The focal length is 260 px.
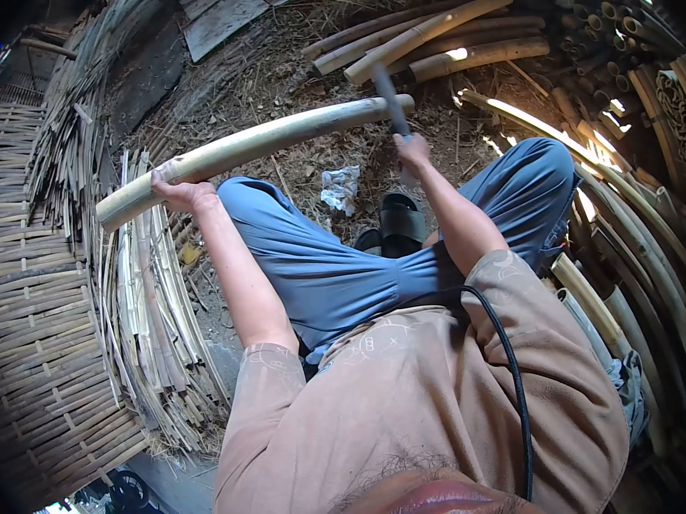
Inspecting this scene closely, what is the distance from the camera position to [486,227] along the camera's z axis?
1.172ft

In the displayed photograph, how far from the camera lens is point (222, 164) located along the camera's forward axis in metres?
0.431

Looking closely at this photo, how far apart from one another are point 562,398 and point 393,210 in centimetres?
64.7

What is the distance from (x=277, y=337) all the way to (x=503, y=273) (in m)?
0.338

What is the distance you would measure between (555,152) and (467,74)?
61.2 centimetres

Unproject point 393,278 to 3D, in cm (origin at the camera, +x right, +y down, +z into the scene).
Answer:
(8.9, 3.8, 46.2)

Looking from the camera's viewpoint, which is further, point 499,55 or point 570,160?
point 499,55

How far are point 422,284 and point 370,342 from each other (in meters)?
0.156

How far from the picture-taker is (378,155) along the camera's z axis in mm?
765

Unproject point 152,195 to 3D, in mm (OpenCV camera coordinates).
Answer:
(-330, -107, 360)

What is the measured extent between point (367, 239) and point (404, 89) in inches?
21.24

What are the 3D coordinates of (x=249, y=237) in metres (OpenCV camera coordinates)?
(-0.170, -0.036, 0.458)

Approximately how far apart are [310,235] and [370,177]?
1.246 ft

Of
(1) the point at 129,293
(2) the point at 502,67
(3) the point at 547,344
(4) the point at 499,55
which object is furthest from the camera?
(1) the point at 129,293

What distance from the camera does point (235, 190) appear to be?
46.0 cm

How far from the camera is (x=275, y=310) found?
1.371 ft

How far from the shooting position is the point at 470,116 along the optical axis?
0.711 meters

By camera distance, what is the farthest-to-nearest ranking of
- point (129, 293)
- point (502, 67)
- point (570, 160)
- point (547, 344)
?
point (129, 293) > point (502, 67) > point (570, 160) > point (547, 344)

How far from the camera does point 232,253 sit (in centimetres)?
41.4

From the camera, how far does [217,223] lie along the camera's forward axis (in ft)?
1.361

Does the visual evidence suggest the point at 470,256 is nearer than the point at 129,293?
Yes

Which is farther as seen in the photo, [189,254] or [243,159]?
[189,254]

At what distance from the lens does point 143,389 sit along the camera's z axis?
0.868 metres
